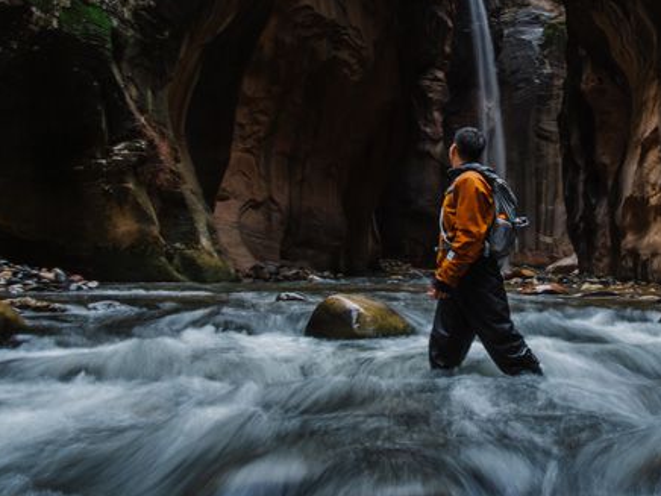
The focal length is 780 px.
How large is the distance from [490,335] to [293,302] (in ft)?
10.9

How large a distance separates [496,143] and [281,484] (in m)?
30.9

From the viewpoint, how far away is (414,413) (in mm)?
3888

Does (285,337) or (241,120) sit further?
(241,120)

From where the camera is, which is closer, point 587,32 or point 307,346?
point 307,346

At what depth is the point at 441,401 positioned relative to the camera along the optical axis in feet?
13.5

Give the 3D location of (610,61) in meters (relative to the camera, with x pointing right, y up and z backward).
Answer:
(6.58, 4.39, -17.38)

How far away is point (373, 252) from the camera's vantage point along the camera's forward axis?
80.4 ft

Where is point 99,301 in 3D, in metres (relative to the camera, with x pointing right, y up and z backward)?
(-1.97, -0.43, -7.63)

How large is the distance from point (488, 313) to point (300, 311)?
277 centimetres

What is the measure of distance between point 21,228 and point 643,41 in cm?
1103

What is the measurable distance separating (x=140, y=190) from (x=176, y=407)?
6.17 meters

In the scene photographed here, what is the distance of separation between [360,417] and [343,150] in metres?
18.2

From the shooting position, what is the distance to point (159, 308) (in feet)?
23.7

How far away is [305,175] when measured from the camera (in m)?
20.4

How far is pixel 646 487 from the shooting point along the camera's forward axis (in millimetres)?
2877

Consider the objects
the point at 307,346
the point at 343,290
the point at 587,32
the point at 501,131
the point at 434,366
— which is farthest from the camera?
the point at 501,131

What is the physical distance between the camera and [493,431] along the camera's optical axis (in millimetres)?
3575

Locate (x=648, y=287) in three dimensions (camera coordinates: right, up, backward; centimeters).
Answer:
(492, -66, -1163)

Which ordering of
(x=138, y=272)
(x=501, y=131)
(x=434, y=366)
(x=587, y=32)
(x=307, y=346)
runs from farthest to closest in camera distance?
(x=501, y=131) > (x=587, y=32) > (x=138, y=272) > (x=307, y=346) > (x=434, y=366)

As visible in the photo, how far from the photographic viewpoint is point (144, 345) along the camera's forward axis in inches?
218

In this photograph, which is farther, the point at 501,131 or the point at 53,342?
the point at 501,131

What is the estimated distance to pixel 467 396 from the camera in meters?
4.20
